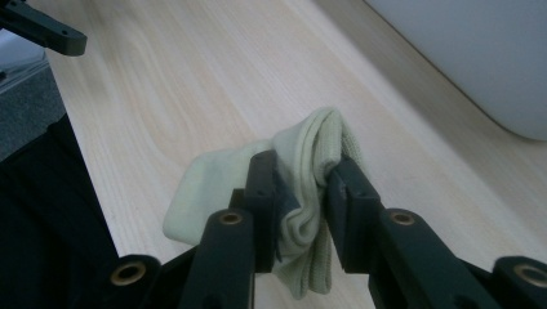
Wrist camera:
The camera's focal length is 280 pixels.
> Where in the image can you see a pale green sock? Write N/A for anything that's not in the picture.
(310, 148)
